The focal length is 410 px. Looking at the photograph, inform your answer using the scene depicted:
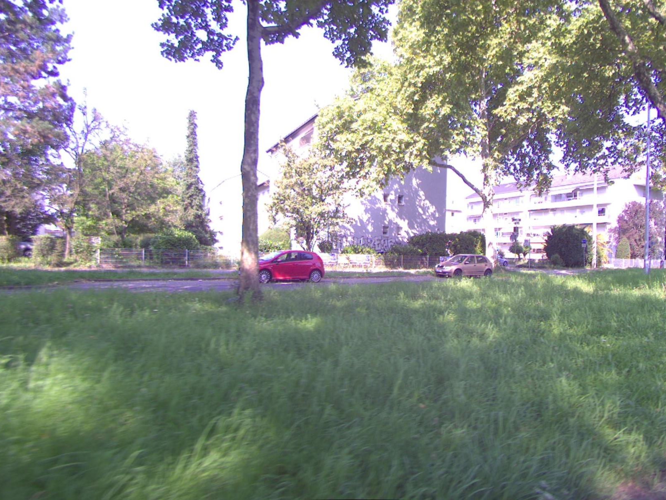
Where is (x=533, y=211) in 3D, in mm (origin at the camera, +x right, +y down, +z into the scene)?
(35911, -6539, 70895)

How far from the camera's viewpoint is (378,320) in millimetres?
5773

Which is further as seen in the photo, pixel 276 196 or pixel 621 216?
pixel 621 216

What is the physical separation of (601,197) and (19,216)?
67298 mm

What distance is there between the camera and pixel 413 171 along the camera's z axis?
37227 mm

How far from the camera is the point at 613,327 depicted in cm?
554

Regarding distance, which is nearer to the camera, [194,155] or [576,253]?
[576,253]

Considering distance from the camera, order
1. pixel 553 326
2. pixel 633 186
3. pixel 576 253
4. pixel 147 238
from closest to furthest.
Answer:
pixel 553 326 < pixel 147 238 < pixel 576 253 < pixel 633 186

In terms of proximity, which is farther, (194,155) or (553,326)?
(194,155)

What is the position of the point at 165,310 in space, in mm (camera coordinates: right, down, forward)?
(-2320, 813, 5889)

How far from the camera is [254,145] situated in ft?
26.4

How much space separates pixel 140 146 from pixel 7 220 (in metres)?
8.69

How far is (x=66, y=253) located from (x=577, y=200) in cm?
6738

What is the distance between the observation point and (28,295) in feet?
21.6

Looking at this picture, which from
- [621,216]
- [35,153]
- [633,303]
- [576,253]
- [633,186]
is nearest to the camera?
[633,303]

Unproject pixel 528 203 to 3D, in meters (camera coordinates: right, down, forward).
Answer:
(34.62, -7.93, 70.26)

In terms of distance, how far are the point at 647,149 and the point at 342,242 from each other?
21.4m

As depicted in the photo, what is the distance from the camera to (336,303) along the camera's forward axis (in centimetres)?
712

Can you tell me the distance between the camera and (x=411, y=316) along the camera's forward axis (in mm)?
5564

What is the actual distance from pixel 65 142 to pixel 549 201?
66.8 m

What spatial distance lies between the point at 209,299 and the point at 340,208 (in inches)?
1080

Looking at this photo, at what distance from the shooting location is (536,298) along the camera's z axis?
8146mm

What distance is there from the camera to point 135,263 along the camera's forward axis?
22.6 meters
